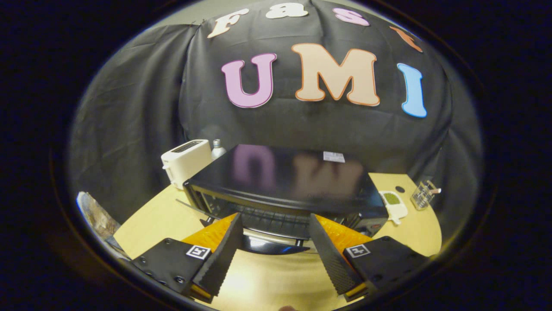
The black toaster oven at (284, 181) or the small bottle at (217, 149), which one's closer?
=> The black toaster oven
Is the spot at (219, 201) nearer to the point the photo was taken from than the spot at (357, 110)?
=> Yes
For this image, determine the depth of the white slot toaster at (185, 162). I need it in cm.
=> Roughly 46.4 centimetres
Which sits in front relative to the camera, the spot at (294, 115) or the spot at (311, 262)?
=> The spot at (311, 262)
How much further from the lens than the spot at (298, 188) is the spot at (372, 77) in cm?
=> Roughly 18.1 centimetres
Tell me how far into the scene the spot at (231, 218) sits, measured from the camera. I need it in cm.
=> Roughly 12.8 centimetres
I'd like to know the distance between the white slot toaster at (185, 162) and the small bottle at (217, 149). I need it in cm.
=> Roughly 16.1 centimetres
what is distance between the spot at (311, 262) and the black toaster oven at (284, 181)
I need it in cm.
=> Roughly 23.0 centimetres
